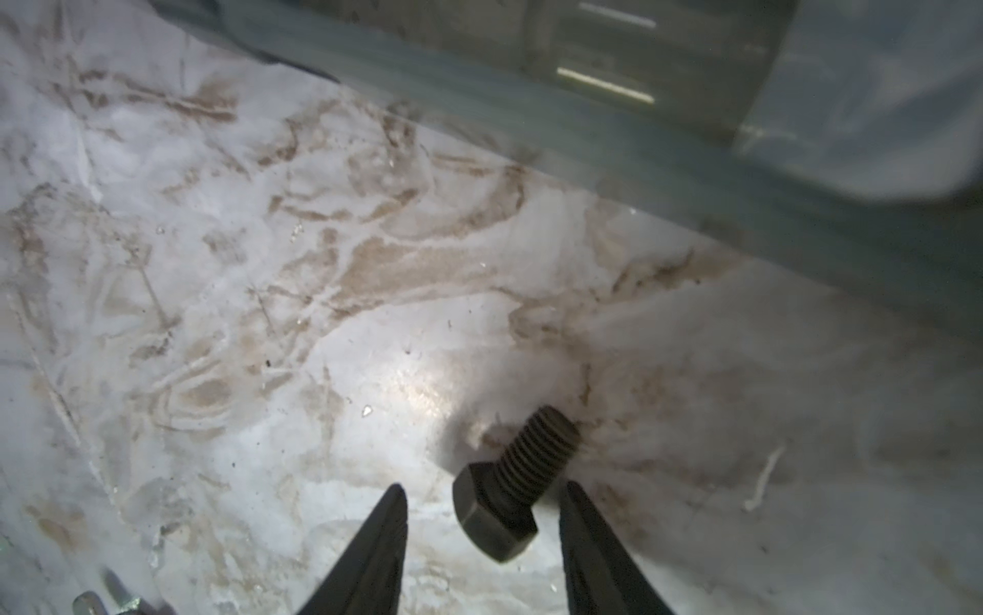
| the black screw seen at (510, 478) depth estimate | 3.4 inches |
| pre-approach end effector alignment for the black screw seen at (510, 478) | Right 0.2 inches, up 0.5 inches |
